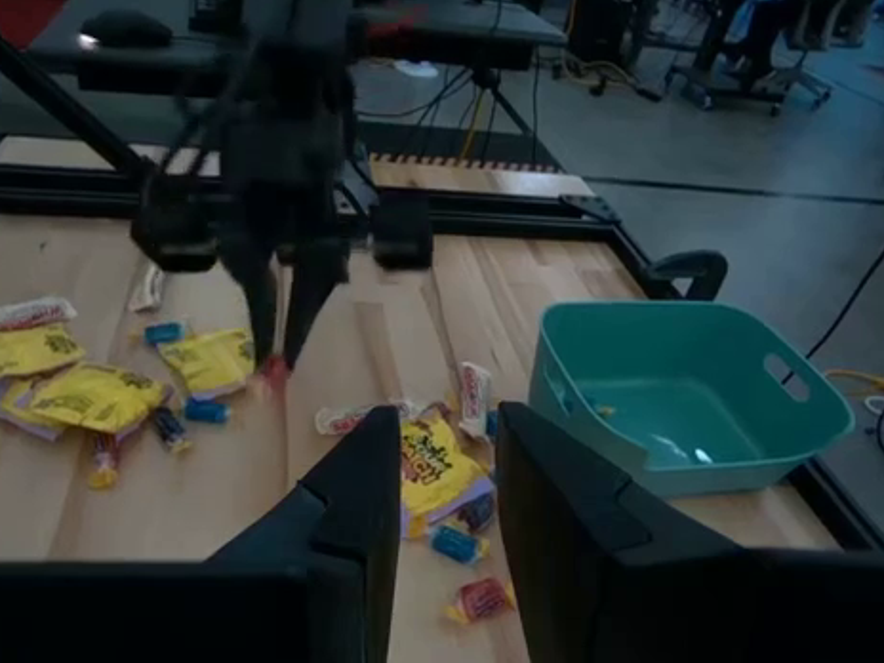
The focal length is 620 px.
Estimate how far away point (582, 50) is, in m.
4.426
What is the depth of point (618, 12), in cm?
429.2
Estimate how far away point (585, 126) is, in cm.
360.3
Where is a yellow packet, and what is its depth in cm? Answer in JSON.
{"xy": [21, 351], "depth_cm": 45.1}
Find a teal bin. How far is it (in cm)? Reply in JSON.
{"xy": [658, 370], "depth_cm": 54.3}
